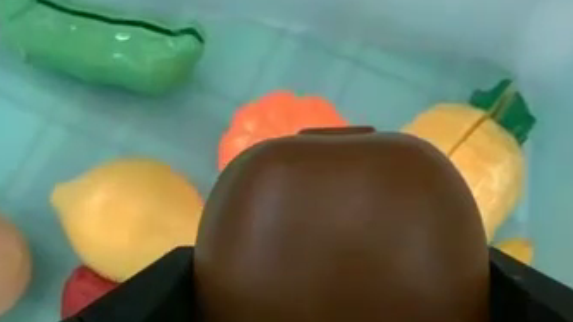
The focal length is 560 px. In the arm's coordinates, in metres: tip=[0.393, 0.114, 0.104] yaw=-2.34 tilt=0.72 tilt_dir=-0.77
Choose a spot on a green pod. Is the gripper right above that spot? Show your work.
Green pod: pixel (121, 50)
Going straight down, the gripper lands at: (337, 275)
Error right in the picture: about -0.073 m
Error up in the picture: about 0.100 m
Picture right, in the arm's axes = (cos(yaw), sin(yaw)) = (cos(-2.34), sin(-2.34)) = (-0.696, -0.718)
Picture up, in the arm's axes = (-sin(yaw), cos(yaw)) = (0.718, -0.696)
Move = error right * picture right + error up * picture up = -0.073 * (-0.696, -0.718) + 0.100 * (0.718, -0.696) = (0.123, -0.017) m
Target = tip + move = (0.393, 0.114) + (0.123, -0.017) = (0.516, 0.097) m
Length of the move = sqrt(0.123^2 + (-0.017)^2) = 0.124 m
Lined up (within 0.02 m)? 0.124 >= 0.02, so no
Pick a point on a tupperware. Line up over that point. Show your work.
Tupperware: pixel (377, 11)
Going straight down, the gripper lands at: (337, 275)
Error right in the picture: about 0.027 m
Error up in the picture: about 0.125 m
Picture right, in the arm's axes = (cos(yaw), sin(yaw)) = (cos(-2.34), sin(-2.34)) = (-0.696, -0.718)
Picture up, in the arm's axes = (-sin(yaw), cos(yaw)) = (0.718, -0.696)
Move = error right * picture right + error up * picture up = 0.027 * (-0.696, -0.718) + 0.125 * (0.718, -0.696) = (0.071, -0.106) m
Target = tip + move = (0.393, 0.114) + (0.071, -0.106) = (0.464, 0.008) m
Length of the move = sqrt(0.071^2 + (-0.106)^2) = 0.128 m
Lined up before the move (within 0.02 m)? 0.128 >= 0.02, so no
